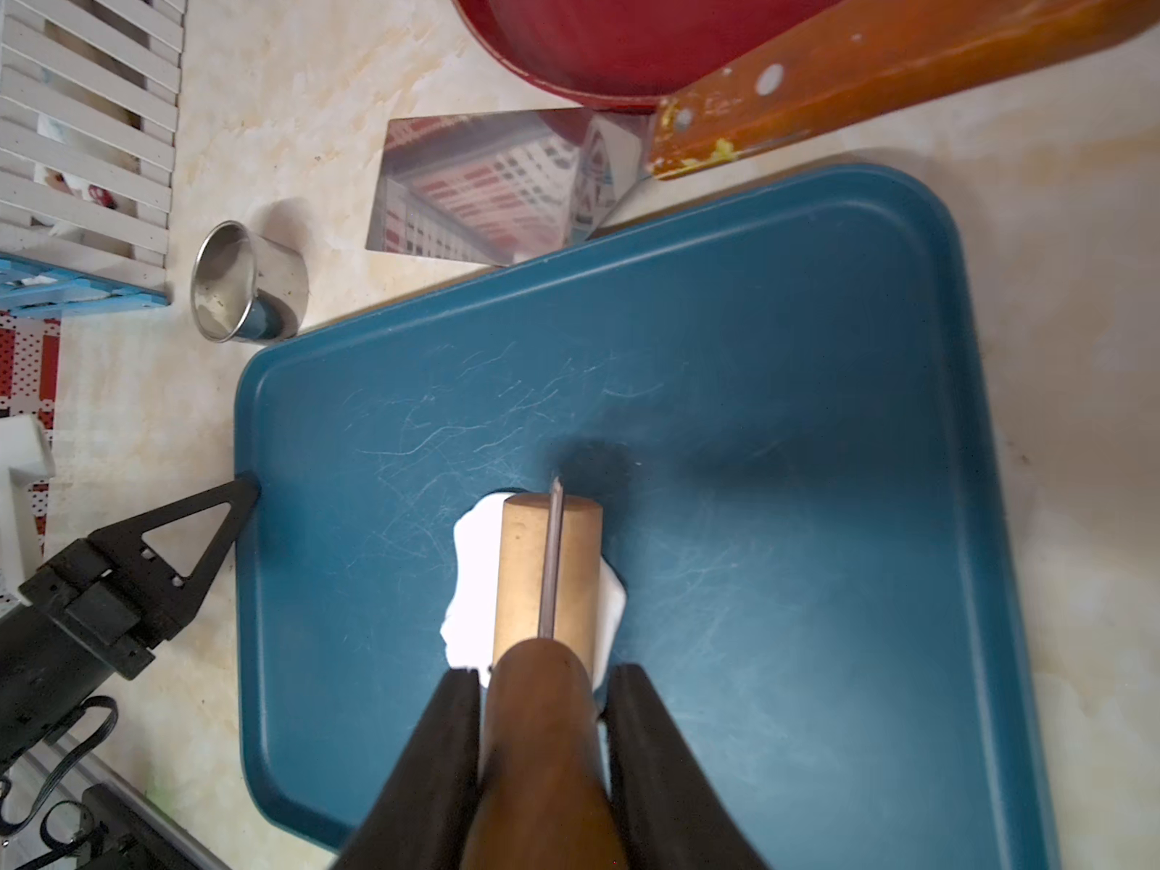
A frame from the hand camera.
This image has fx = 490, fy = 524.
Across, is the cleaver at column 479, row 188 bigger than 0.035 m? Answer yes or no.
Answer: yes
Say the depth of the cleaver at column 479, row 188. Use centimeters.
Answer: Depth: 22.7 cm.
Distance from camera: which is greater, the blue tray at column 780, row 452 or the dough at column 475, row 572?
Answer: The dough, I'd say.
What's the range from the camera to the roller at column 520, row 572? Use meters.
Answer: 0.160 m or so.
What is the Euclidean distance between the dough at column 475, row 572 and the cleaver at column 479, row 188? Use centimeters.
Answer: 16.3 cm or so.
